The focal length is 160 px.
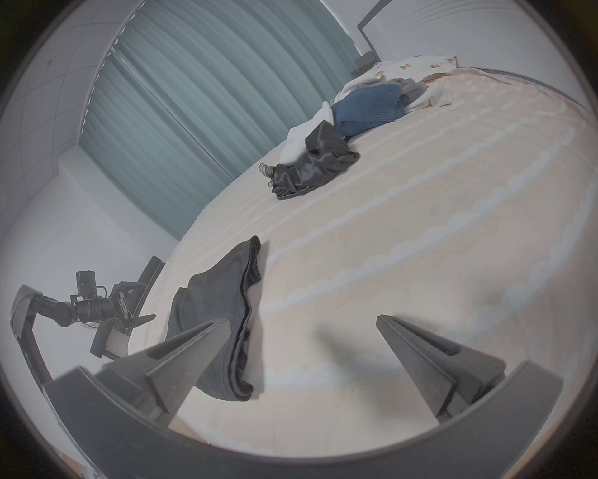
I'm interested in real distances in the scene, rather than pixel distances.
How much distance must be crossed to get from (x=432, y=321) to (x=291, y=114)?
5.374ft

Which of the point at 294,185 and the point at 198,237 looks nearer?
the point at 294,185

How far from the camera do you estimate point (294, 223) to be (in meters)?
0.26

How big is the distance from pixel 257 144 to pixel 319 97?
71.3cm

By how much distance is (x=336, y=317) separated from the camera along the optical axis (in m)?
0.12

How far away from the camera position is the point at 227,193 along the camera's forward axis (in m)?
1.02

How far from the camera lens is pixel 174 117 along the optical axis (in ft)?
3.67

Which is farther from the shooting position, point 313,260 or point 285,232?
point 285,232

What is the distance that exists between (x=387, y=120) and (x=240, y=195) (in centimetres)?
60.0

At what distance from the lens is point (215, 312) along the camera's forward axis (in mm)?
212

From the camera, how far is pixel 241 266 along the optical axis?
0.773 ft

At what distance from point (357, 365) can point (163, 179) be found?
96.25 inches

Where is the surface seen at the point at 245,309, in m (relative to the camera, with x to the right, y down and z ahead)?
(-0.063, 0.082, 0.177)

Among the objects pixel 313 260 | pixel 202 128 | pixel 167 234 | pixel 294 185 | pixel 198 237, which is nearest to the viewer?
pixel 313 260

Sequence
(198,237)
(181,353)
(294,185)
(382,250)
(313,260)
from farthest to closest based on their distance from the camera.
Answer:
(198,237)
(294,185)
(313,260)
(382,250)
(181,353)

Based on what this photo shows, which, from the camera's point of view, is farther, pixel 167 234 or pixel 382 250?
pixel 167 234

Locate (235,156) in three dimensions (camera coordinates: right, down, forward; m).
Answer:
(-0.643, -0.853, 1.484)

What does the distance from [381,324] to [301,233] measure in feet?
0.54

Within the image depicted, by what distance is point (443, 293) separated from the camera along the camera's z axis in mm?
85

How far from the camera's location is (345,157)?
0.26 m

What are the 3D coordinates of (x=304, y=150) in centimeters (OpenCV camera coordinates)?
(1.2, -18.6, 31.2)

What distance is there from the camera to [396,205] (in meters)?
0.16

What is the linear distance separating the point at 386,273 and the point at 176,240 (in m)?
3.02
